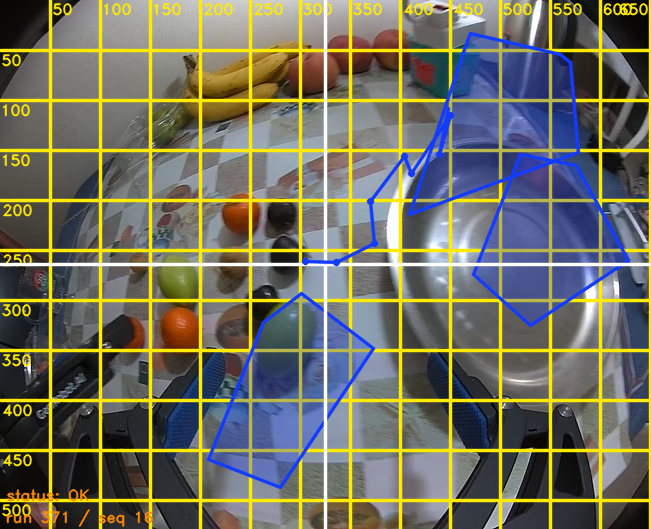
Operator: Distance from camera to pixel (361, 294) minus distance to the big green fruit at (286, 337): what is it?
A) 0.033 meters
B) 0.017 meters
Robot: A
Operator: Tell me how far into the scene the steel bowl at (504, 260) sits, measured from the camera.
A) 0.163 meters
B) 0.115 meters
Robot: A
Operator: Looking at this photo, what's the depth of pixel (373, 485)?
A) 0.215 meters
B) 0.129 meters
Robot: B
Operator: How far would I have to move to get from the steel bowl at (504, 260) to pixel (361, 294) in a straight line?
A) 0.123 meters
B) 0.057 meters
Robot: A
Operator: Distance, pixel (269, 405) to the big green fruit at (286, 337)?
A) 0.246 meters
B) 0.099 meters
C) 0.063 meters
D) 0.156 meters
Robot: C
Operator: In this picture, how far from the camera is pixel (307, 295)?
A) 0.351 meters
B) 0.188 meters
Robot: B
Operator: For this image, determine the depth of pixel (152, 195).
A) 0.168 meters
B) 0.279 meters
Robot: B
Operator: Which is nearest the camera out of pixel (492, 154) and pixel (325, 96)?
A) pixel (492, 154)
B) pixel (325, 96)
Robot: A
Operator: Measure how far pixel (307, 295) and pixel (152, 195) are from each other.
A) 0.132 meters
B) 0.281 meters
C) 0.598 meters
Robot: B
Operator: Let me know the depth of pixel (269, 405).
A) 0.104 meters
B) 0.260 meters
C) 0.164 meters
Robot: C
